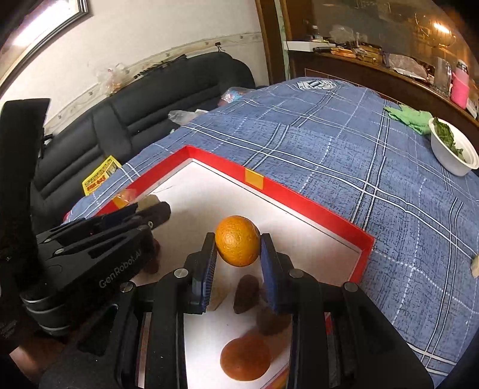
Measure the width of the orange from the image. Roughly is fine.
25mm
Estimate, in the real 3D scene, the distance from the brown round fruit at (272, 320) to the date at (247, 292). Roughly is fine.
32mm
